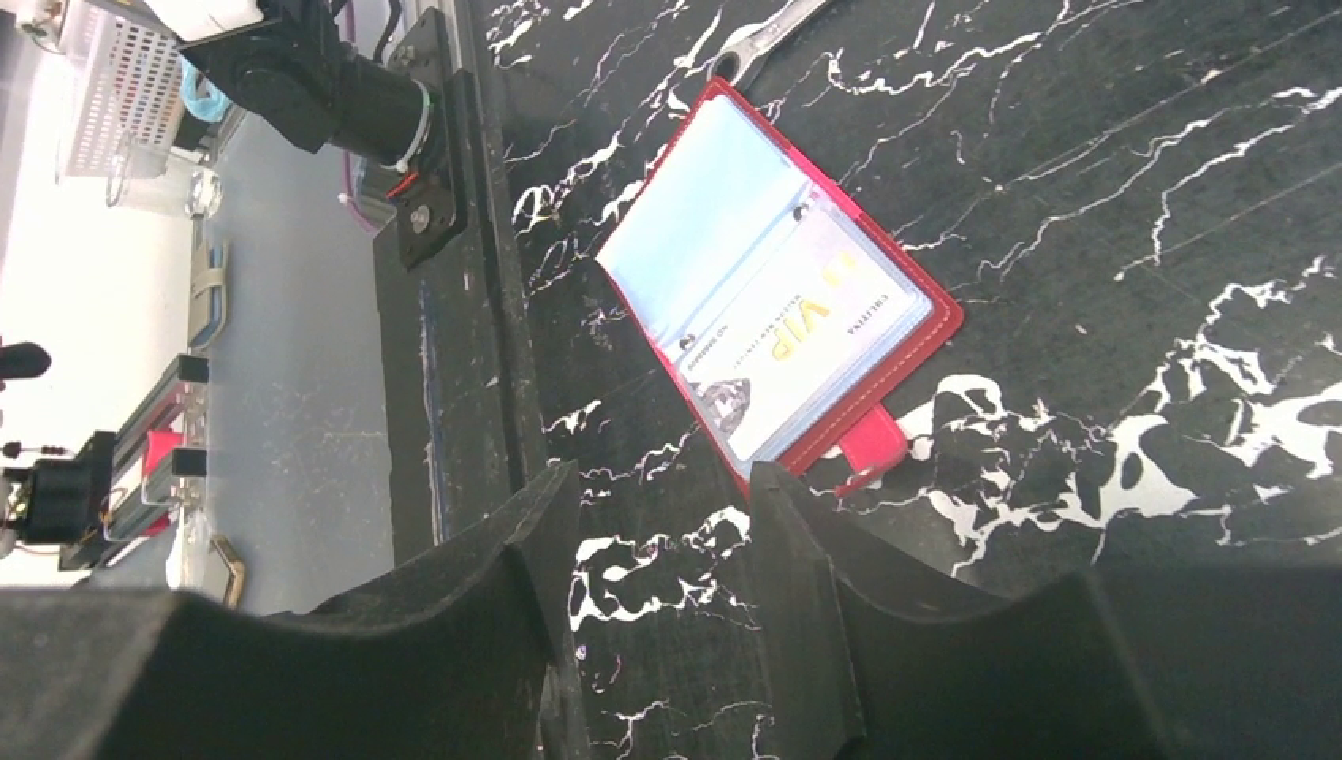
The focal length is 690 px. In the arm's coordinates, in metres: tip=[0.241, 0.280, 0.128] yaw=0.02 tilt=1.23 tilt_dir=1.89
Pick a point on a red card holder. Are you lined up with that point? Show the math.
Red card holder: pixel (855, 426)
Going straight down, the gripper lands at: (876, 502)
Offset right in the image ≈ -0.003 m
Offset up in the image ≈ 0.027 m
Image right, in the arm's axes = (cos(yaw), sin(yaw)) = (cos(0.02), sin(0.02)) = (1.000, 0.020)
Image up, in the arm's axes = (-sin(yaw), cos(yaw)) = (-0.020, 1.000)
Move = offset right × image right + offset up × image up = -0.003 × (1.000, 0.020) + 0.027 × (-0.020, 1.000) = (-0.004, 0.027) m
Target = tip + move = (0.241, 0.280) + (-0.004, 0.027) = (0.237, 0.307) m
Length of the move = √((-0.004)² + 0.027²) = 0.027 m
Lined up (within 0.02 m)? 0.027 ≥ 0.02, so no
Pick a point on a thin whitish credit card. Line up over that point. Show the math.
Thin whitish credit card: pixel (807, 323)
Going straight down, the gripper lands at: (876, 502)
Offset right in the image ≈ -0.016 m
Offset up in the image ≈ 0.065 m
Image right, in the arm's axes = (cos(yaw), sin(yaw)) = (cos(0.02), sin(0.02)) = (1.000, 0.020)
Image up, in the arm's axes = (-sin(yaw), cos(yaw)) = (-0.020, 1.000)
Move = offset right × image right + offset up × image up = -0.016 × (1.000, 0.020) + 0.065 × (-0.020, 1.000) = (-0.017, 0.065) m
Target = tip + move = (0.241, 0.280) + (-0.017, 0.065) = (0.224, 0.345) m
Length of the move = √((-0.017)² + 0.065²) = 0.067 m
Lined up before the move (within 0.02 m)? 0.067 ≥ 0.02, so no
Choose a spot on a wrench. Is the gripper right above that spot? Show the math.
Wrench: pixel (747, 48)
Going straight down, the gripper lands at: (876, 502)
Offset right in the image ≈ -0.036 m
Offset up in the image ≈ 0.197 m
Image right, in the arm's axes = (cos(yaw), sin(yaw)) = (cos(0.02), sin(0.02)) = (1.000, 0.020)
Image up, in the arm's axes = (-sin(yaw), cos(yaw)) = (-0.020, 1.000)
Move = offset right × image right + offset up × image up = -0.036 × (1.000, 0.020) + 0.197 × (-0.020, 1.000) = (-0.040, 0.196) m
Target = tip + move = (0.241, 0.280) + (-0.040, 0.196) = (0.201, 0.476) m
Length of the move = √((-0.040)² + 0.196²) = 0.200 m
Lined up (within 0.02 m)? 0.200 ≥ 0.02, so no
